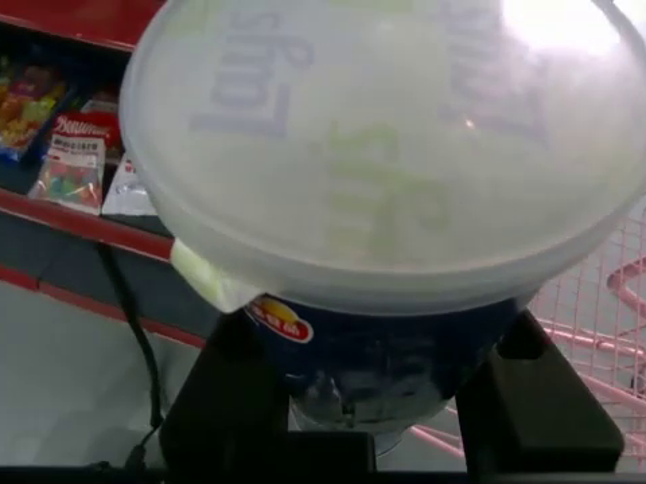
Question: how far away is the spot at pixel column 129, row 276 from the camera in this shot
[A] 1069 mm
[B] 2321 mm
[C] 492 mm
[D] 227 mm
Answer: [A] 1069 mm

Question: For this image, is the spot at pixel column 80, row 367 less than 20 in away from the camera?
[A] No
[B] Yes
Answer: [A] No

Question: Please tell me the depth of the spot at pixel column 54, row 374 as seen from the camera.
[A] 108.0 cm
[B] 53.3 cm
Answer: [A] 108.0 cm

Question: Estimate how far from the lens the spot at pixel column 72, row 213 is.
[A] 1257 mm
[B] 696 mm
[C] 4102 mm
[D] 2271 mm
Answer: [B] 696 mm

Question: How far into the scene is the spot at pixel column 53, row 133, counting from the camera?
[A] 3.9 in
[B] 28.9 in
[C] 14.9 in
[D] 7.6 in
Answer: [B] 28.9 in

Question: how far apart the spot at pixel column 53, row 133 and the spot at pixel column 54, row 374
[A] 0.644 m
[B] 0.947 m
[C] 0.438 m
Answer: [A] 0.644 m

